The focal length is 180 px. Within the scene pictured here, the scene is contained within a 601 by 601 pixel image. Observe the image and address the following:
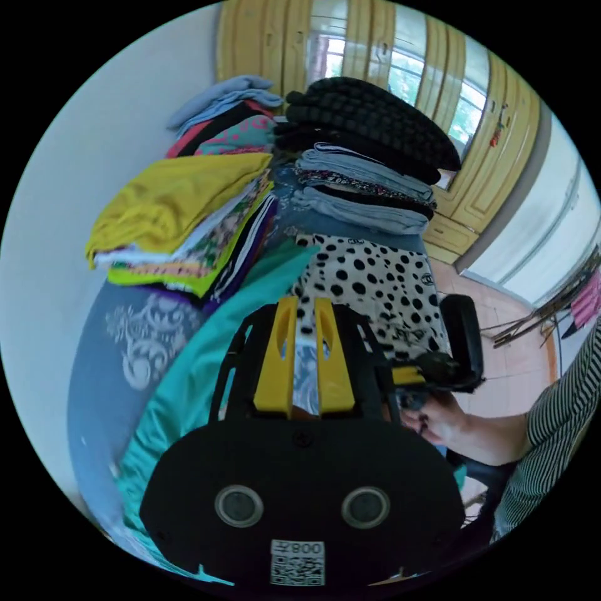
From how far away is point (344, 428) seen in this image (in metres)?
0.050

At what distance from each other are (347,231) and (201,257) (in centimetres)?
71.3

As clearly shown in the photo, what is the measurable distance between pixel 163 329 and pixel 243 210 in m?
0.510

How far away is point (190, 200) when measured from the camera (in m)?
0.320

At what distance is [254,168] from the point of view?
53.1 centimetres

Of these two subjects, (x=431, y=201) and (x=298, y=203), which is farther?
(x=298, y=203)

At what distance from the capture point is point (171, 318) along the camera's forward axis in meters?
0.533

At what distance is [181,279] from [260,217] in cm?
40.6

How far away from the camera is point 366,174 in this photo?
68.5 centimetres

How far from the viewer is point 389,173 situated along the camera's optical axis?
64.0 centimetres

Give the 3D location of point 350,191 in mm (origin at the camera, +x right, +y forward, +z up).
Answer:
(254, 788, 597)

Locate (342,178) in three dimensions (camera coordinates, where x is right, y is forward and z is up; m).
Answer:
(0.201, 0.740, 0.643)

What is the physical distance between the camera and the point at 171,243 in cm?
31.7

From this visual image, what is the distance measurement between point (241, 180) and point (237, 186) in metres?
0.035

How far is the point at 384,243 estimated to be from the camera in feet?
2.678

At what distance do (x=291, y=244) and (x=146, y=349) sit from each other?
725 mm

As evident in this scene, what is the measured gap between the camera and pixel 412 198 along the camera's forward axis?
27.58 inches

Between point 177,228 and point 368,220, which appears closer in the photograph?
point 177,228

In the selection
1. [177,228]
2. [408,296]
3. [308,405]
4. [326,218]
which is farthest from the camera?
[326,218]

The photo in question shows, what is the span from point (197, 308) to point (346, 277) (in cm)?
56.2

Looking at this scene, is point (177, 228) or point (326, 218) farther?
point (326, 218)

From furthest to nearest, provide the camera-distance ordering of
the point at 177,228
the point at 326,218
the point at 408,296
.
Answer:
the point at 326,218 > the point at 408,296 > the point at 177,228

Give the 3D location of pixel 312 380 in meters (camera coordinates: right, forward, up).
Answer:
(0.031, 0.502, -0.222)
